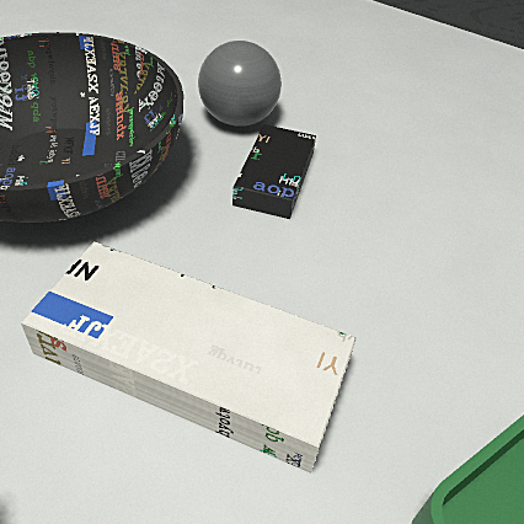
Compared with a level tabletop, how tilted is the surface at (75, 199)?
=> 74°
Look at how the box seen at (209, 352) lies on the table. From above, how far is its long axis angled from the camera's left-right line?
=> 22°
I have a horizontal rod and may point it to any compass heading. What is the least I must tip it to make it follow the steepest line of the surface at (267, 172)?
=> 0°
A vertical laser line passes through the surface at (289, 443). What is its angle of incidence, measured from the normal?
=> 90°
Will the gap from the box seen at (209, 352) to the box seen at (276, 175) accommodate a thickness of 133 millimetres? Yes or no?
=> No
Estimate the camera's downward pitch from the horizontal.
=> 48°
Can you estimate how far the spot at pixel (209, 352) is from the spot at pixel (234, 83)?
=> 219 millimetres
